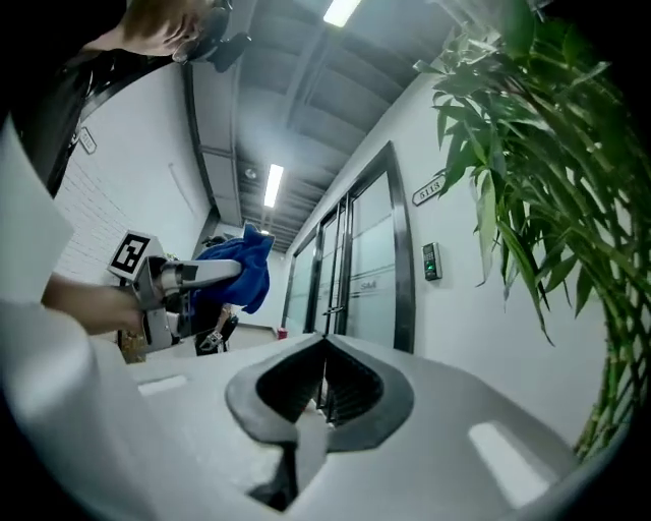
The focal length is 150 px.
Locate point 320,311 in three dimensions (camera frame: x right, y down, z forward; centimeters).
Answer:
(-6.9, 68.4, 192.9)

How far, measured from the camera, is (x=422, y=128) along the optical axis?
0.857m

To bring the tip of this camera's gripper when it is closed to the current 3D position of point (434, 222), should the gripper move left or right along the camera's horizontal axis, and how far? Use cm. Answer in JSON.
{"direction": "right", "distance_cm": 60.0}

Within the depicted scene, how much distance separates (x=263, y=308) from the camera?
4.198 m

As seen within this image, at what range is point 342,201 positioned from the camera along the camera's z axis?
2.011 m

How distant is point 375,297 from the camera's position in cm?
111.1

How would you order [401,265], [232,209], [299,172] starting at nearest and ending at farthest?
1. [401,265]
2. [299,172]
3. [232,209]

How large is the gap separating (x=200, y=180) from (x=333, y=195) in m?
2.881

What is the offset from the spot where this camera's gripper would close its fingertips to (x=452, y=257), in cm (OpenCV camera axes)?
(59.7, -5.9, 49.5)

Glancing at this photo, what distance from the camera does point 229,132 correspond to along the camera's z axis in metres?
1.492

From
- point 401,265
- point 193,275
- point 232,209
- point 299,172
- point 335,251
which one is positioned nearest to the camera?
point 193,275

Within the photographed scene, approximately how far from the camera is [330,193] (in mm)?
2641

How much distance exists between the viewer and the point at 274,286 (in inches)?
177.41

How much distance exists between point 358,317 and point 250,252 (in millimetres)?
1224

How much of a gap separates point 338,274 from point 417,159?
4.265 ft

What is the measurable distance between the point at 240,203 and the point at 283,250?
2.013m

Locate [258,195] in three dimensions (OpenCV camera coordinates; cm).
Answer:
(-153.3, -144.4, 318.8)

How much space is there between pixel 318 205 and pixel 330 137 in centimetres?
143.7

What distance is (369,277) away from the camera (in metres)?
1.238

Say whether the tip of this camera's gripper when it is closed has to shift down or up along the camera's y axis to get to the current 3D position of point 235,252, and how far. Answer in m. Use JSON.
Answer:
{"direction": "up", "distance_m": 0.062}

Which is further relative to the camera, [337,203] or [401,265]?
[337,203]

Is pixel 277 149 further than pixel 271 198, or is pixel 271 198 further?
pixel 271 198

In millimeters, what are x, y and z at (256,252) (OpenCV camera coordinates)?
(-96, -9, 202)

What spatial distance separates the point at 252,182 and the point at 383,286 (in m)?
3.147

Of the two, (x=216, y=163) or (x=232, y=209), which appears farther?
(x=232, y=209)

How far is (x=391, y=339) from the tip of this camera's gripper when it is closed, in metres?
0.983

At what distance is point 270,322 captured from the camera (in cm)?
413.8
